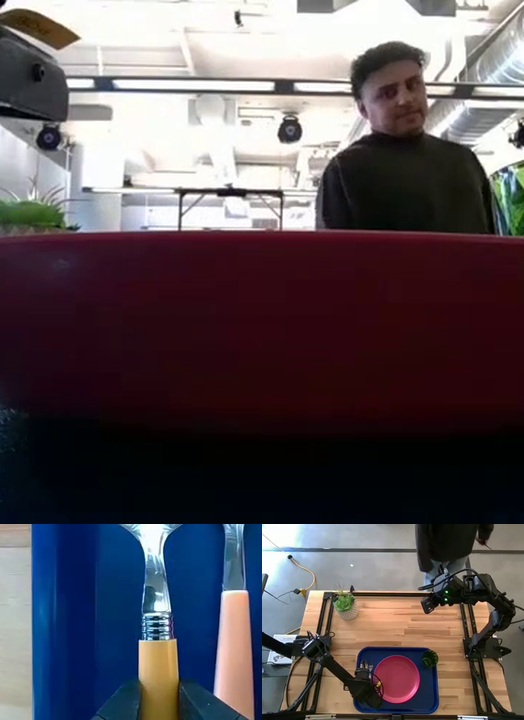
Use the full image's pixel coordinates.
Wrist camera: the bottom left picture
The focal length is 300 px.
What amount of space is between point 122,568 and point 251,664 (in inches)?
2.73

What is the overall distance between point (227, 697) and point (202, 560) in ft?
0.197

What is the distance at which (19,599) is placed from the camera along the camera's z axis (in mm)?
142

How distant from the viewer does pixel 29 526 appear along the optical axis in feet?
0.460

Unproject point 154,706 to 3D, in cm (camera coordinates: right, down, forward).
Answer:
(0.8, 2.8, 9.4)

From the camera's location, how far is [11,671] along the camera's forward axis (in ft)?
0.470

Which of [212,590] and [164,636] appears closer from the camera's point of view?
[164,636]

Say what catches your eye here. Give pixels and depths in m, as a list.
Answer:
- fork [236,619]: 0.118 m
- spoon [154,611]: 0.100 m

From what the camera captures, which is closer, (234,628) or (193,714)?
(193,714)

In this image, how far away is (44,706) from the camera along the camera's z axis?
0.121m

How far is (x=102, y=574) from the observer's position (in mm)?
135

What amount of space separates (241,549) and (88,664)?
3.26 inches

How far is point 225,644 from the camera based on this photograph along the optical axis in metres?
0.119

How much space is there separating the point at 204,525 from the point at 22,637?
0.323ft

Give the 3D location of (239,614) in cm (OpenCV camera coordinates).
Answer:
(4.4, -0.3, 11.8)

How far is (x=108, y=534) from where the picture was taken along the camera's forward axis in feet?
0.440

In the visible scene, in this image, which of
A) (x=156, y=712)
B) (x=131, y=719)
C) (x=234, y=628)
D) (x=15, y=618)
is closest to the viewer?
(x=131, y=719)

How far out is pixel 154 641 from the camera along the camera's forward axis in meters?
0.097
